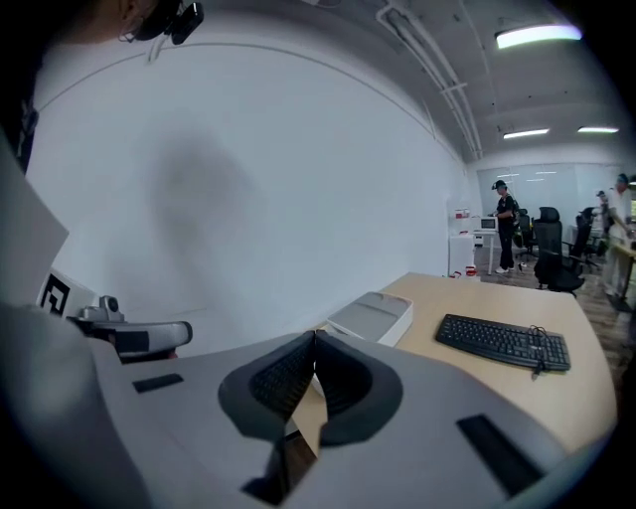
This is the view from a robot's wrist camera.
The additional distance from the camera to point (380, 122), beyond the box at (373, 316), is 0.298 metres.
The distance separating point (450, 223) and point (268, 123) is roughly 1.976 metres.
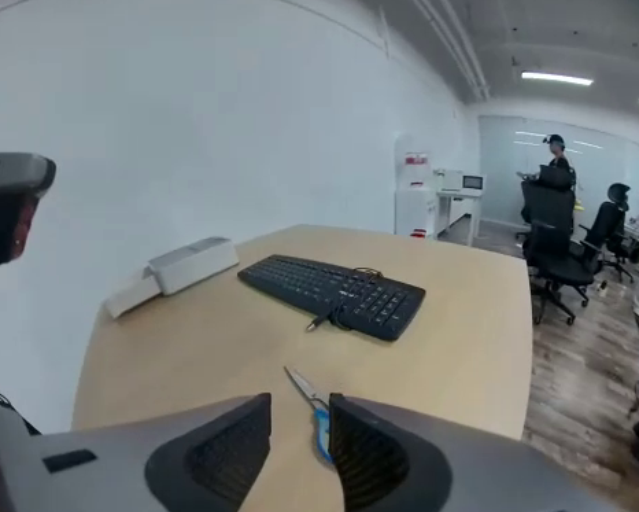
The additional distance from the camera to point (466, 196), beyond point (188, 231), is 1.564 metres.
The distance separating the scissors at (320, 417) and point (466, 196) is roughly 2.952 metres.
